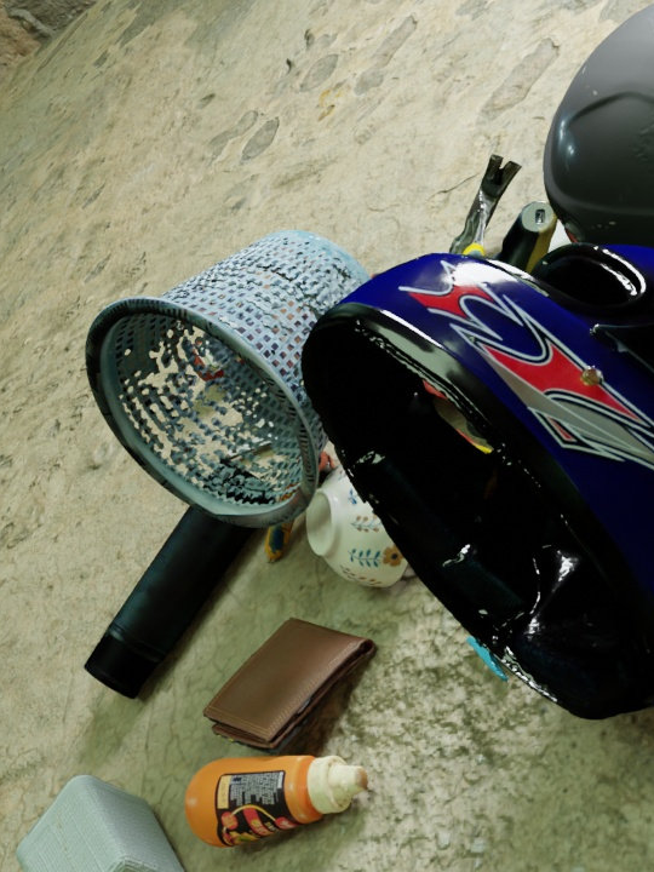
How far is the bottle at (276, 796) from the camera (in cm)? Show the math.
Opposite edges: (185, 796), (367, 787)
True size parallel to the image plane ~ 13.9 cm
Apparent size = sqrt((367 - 185)**2 + (796 - 787)**2) = 182 px
Focal length ~ 1110 px
Depth = focal length * true size / apparent size = 1110 * 13.9 / 182 = 84.8 cm
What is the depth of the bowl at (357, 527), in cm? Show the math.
Opposite edges: (322, 482), (396, 583)
True size parallel to the image plane ~ 10.5 cm
Apparent size = sqrt((396 - 322)**2 + (583 - 482)**2) = 125 px
Depth = focal length * true size / apparent size = 1110 * 10.5 / 125 = 93.2 cm
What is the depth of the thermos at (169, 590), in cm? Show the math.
Opposite edges: (221, 520), (109, 687)
True size parallel to the image plane ~ 19.9 cm
Apparent size = sqrt((221 - 109)**2 + (687 - 520)**2) = 201 px
Depth = focal length * true size / apparent size = 1110 * 19.9 / 201 = 109.9 cm
